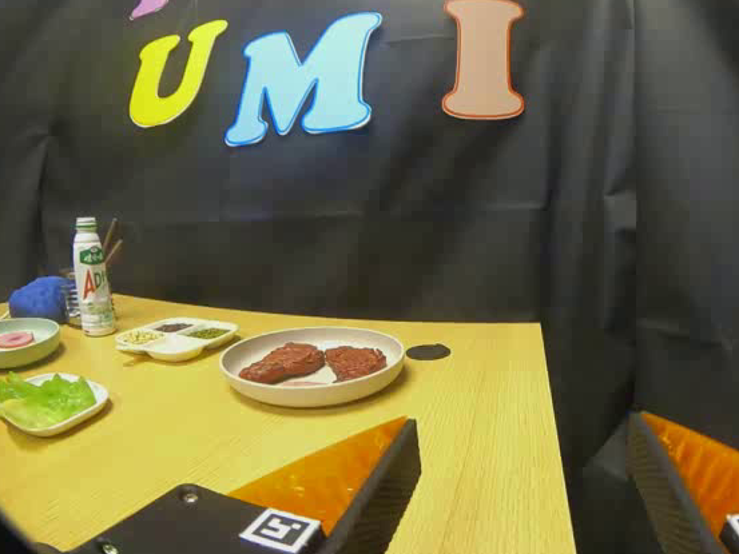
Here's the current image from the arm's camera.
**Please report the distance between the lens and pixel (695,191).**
About 45.8 cm

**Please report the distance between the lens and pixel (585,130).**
About 54.3 cm

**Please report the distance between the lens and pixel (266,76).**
About 72.1 cm

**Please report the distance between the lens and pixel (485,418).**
About 33.6 cm

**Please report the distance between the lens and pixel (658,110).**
About 48.0 cm

